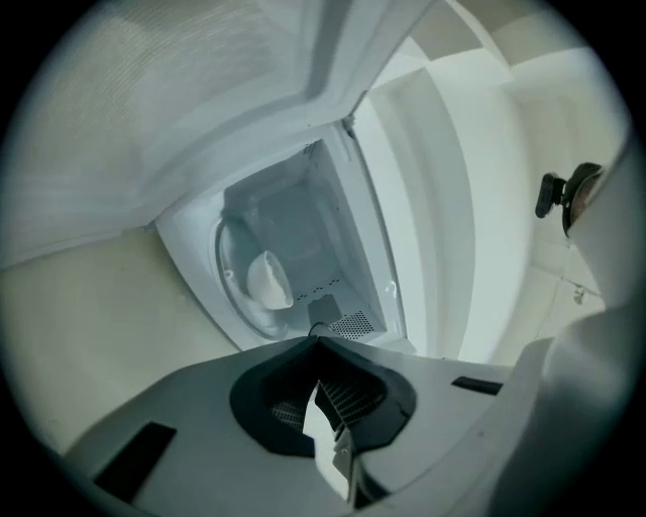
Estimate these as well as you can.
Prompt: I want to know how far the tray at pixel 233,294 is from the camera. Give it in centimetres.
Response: 17.7 cm

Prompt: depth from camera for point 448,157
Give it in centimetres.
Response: 36.4 cm

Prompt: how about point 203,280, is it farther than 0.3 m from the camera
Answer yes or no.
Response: no

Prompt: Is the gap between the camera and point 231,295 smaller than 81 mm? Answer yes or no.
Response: no

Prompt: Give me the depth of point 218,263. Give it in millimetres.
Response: 172 mm

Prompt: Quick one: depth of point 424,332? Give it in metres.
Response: 0.759 m

